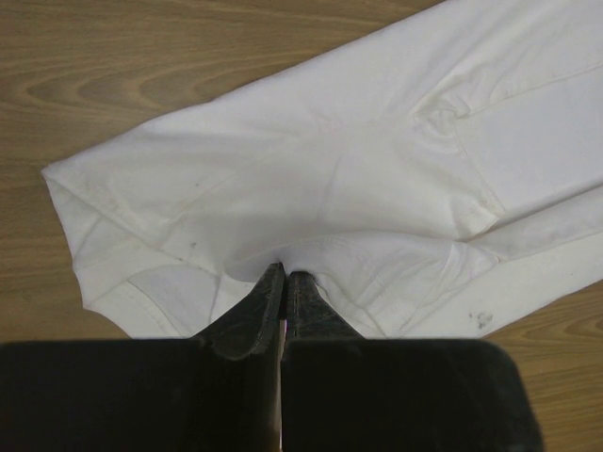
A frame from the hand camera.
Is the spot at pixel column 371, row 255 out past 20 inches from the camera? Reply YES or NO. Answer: NO
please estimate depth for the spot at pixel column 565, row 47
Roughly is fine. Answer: 11 inches, roughly.
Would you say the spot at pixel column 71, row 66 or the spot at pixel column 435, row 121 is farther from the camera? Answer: Probably the spot at pixel column 435, row 121.
